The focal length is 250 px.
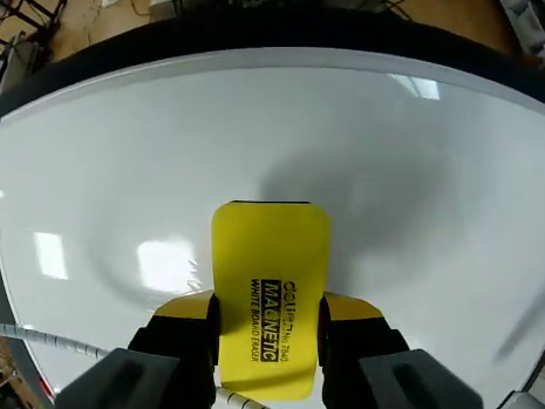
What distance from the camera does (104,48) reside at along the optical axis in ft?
0.503

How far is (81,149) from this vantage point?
158 mm

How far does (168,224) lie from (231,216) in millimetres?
87

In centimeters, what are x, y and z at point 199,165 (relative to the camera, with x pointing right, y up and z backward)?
(-4.8, 2.5, -15.7)

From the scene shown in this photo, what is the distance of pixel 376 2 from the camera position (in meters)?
0.613

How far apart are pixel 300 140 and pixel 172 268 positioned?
0.125 meters

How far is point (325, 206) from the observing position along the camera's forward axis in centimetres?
15.7

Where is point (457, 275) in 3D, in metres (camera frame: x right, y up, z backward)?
(0.155, -0.063, -0.159)

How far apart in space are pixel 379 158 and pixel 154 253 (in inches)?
6.73

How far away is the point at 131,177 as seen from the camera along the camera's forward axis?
159 mm

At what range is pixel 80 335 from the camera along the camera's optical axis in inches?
6.77

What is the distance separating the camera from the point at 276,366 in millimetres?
94

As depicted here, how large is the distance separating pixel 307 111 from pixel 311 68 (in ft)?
0.107

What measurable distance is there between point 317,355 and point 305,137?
125mm

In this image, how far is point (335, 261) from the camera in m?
0.159

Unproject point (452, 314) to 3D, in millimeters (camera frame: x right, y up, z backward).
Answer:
(161, -102, -162)

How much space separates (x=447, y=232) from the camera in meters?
0.156

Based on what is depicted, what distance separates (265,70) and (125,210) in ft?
0.466
